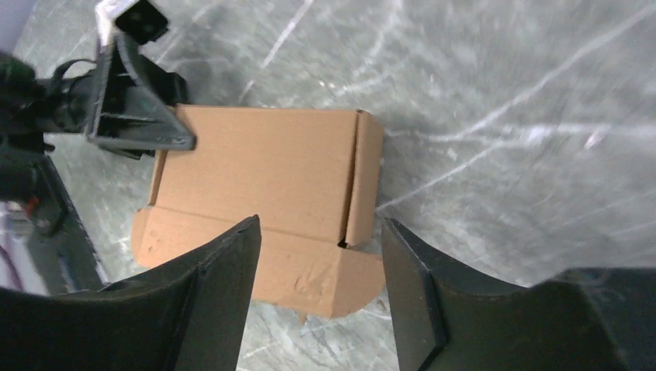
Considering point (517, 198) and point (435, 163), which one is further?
point (435, 163)

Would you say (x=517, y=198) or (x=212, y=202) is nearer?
(x=517, y=198)

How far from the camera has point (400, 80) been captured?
0.895 ft

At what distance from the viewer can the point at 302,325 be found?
0.295 metres

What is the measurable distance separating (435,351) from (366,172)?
0.554ft

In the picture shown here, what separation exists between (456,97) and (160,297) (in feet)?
0.795

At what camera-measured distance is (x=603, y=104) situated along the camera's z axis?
0.697ft

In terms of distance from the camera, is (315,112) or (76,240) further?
(76,240)

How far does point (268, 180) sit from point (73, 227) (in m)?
0.395

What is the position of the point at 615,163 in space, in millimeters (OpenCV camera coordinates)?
(176, -13, 207)

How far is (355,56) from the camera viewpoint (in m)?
0.293

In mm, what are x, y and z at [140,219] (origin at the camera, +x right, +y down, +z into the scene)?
(-163, 30, 280)

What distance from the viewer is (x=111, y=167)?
43.9cm

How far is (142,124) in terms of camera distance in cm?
28.6

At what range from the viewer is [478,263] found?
237 mm

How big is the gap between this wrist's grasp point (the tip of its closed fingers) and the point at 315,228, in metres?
0.076

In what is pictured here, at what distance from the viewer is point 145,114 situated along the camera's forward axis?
28.6 centimetres

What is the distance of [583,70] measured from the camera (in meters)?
0.218

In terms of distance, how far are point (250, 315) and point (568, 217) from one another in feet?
0.904

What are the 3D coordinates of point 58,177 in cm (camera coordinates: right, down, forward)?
(-41.4, -1.0, 49.8)

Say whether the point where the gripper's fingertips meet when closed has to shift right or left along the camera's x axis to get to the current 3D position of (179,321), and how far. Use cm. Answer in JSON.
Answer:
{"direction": "left", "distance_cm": 2.7}

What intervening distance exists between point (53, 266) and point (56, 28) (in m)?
0.375

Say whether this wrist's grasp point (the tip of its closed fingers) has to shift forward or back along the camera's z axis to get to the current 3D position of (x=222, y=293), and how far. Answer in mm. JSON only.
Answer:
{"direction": "back", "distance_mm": 53}

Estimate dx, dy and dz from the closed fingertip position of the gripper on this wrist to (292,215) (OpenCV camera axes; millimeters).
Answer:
(-23, 3, 83)

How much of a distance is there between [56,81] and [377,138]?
0.314 metres

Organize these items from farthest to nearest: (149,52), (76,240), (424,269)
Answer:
(76,240)
(149,52)
(424,269)

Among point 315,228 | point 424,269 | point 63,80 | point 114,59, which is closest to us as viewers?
point 424,269
